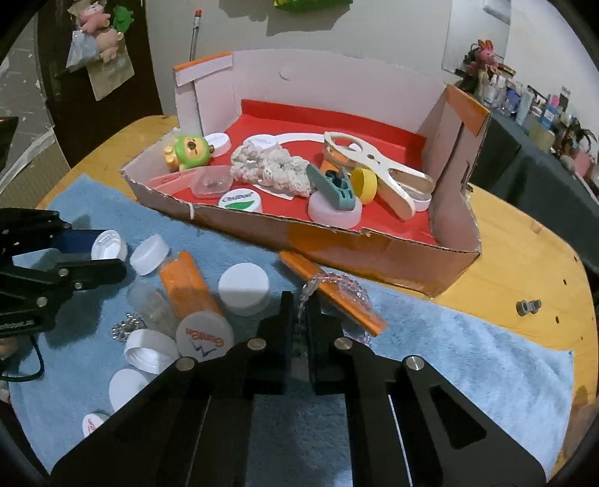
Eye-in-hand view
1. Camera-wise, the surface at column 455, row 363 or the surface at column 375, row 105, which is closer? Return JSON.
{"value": "surface at column 455, row 363"}
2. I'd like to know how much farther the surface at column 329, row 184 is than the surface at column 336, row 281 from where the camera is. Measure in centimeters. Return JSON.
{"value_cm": 3.0}
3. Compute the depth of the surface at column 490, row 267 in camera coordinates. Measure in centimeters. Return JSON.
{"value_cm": 15.9}
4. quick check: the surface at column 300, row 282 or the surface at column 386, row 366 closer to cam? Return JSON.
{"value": "surface at column 386, row 366"}
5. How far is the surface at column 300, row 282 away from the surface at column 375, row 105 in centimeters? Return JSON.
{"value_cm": 22.9}
